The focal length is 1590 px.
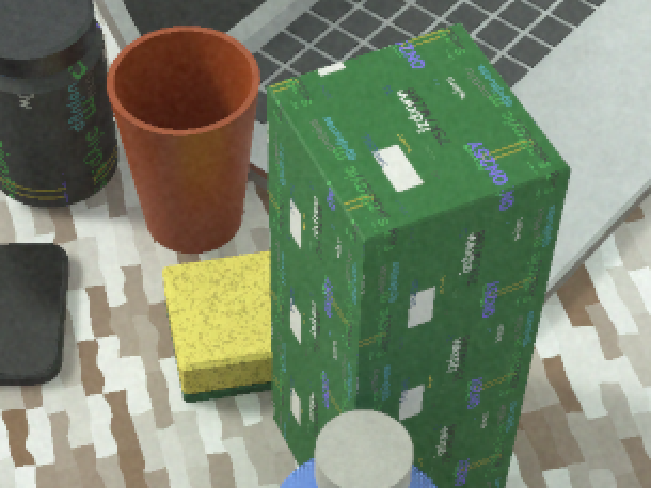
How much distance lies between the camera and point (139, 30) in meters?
0.76

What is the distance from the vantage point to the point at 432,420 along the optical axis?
0.58 metres

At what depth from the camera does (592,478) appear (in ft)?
2.15

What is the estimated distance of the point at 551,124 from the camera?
0.77 m
